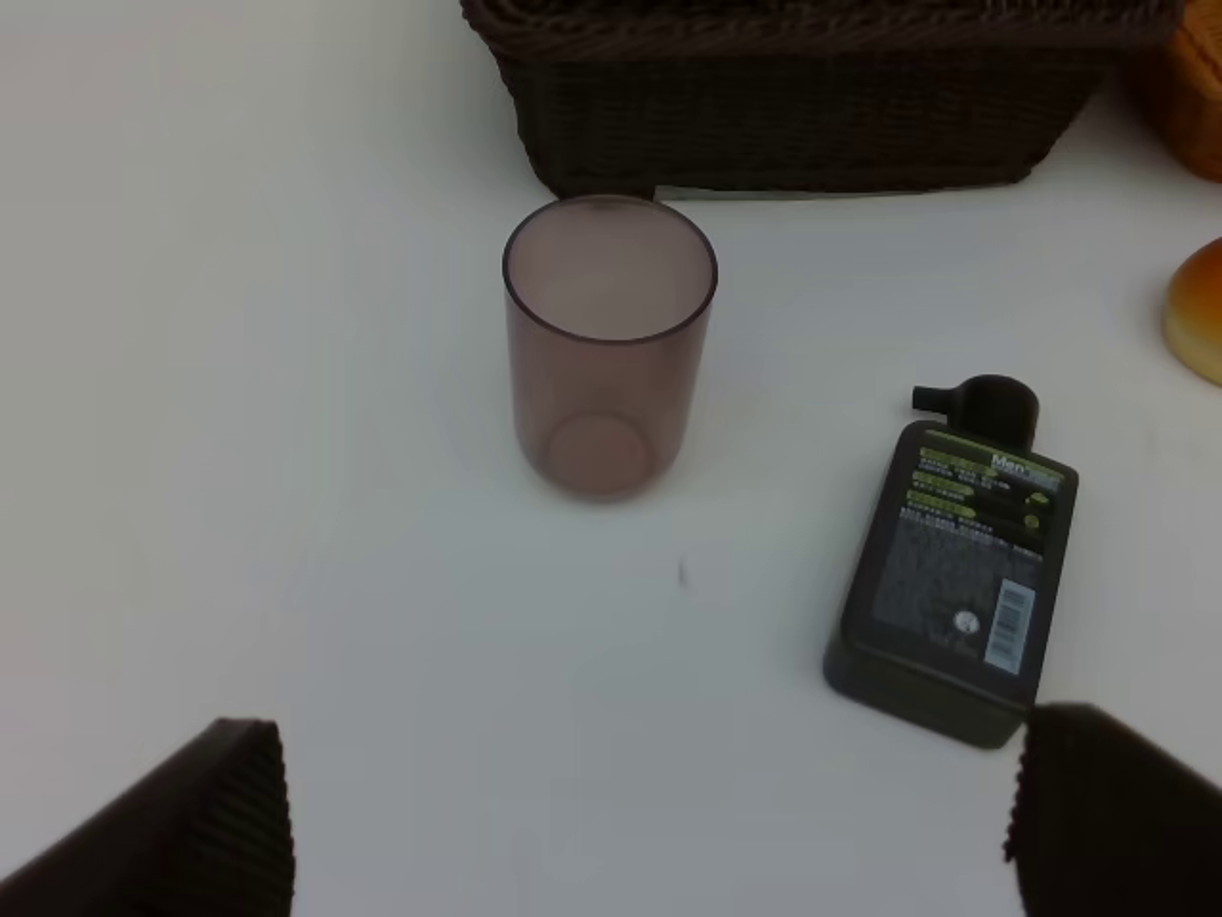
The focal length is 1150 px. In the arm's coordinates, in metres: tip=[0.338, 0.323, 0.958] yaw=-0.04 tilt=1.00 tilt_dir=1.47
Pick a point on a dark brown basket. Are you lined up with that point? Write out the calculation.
Dark brown basket: at (783, 115)
Where the gripper would land if lowered vertically: below the picture
Offset right in the picture ≈ 0.085 m
Offset up in the picture ≈ 0.349 m
Picture right, in the arm's axes = (cos(yaw), sin(yaw)) = (cos(-0.04), sin(-0.04)) = (0.999, -0.040)
Picture up, in the arm's axes = (-sin(yaw), cos(yaw)) = (0.040, 0.999)
Move = offset right × picture right + offset up × picture up = 0.085 × (0.999, -0.040) + 0.349 × (0.040, 0.999) = (0.099, 0.345) m
Target = tip + move = (0.338, 0.323) + (0.099, 0.345) = (0.437, 0.668) m
Length of the move = √(0.099² + 0.345²) = 0.359 m
Lined up (within 0.02 m)? 0.359 ≥ 0.02, so no
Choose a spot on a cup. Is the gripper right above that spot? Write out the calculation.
Cup: at (608, 344)
Where the gripper would land if lowered vertically: below the picture
Offset right in the picture ≈ 0.008 m
Offset up in the picture ≈ 0.184 m
Picture right, in the arm's axes = (cos(yaw), sin(yaw)) = (cos(-0.04), sin(-0.04)) = (0.999, -0.040)
Picture up, in the arm's axes = (-sin(yaw), cos(yaw)) = (0.040, 0.999)
Move = offset right × picture right + offset up × picture up = 0.008 × (0.999, -0.040) + 0.184 × (0.040, 0.999) = (0.015, 0.183) m
Target = tip + move = (0.338, 0.323) + (0.015, 0.183) = (0.353, 0.506) m
Length of the move = √(0.015² + 0.183²) = 0.184 m
Lined up (within 0.02 m)? 0.184 ≥ 0.02, so no
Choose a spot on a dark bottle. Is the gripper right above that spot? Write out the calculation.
Dark bottle: at (961, 564)
Where the gripper would land if lowered vertically: below the picture
Offset right in the picture ≈ 0.131 m
Offset up in the picture ≈ 0.146 m
Picture right, in the arm's axes = (cos(yaw), sin(yaw)) = (cos(-0.04), sin(-0.04)) = (0.999, -0.040)
Picture up, in the arm's axes = (-sin(yaw), cos(yaw)) = (0.040, 0.999)
Move = offset right × picture right + offset up × picture up = 0.131 × (0.999, -0.040) + 0.146 × (0.040, 0.999) = (0.137, 0.141) m
Target = tip + move = (0.338, 0.323) + (0.137, 0.141) = (0.475, 0.464) m
Length of the move = √(0.137² + 0.141²) = 0.197 m
Lined up (within 0.02 m)? 0.197 ≥ 0.02, so no
